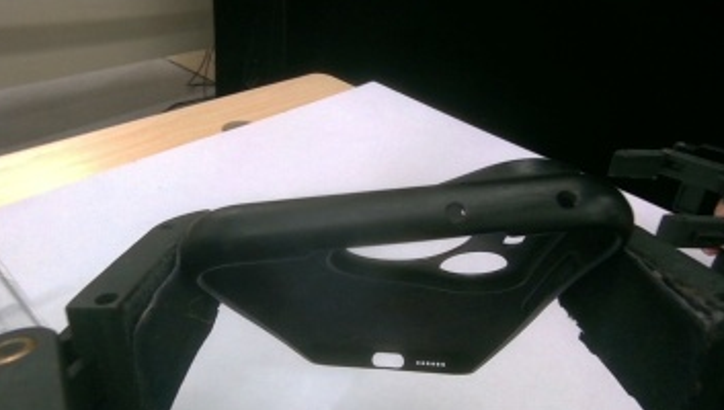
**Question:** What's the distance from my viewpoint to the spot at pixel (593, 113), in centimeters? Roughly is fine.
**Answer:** The depth is 95 cm.

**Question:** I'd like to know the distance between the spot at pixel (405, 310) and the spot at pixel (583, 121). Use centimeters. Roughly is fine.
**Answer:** My estimate is 101 cm.

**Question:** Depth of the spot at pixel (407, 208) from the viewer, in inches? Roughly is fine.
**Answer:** Its depth is about 3 in.

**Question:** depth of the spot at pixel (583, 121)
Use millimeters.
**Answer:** Maybe 966 mm.

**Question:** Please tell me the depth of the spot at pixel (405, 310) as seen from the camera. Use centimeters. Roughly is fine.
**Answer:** Approximately 10 cm.

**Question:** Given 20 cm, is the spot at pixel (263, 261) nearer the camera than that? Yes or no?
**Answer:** yes

